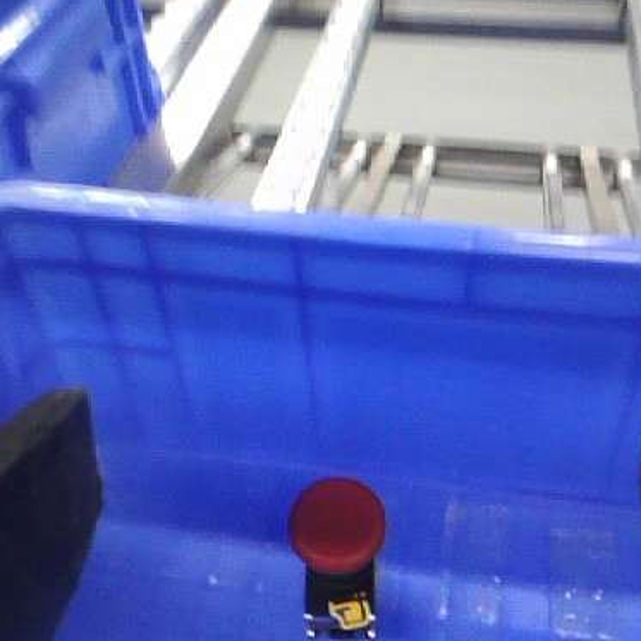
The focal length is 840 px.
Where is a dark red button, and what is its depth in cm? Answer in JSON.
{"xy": [335, 519], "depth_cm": 33.5}
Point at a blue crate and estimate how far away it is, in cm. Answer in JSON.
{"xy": [457, 366], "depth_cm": 36.6}
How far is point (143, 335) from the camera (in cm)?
39.0
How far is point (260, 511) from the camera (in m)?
0.42
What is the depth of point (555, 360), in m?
0.35
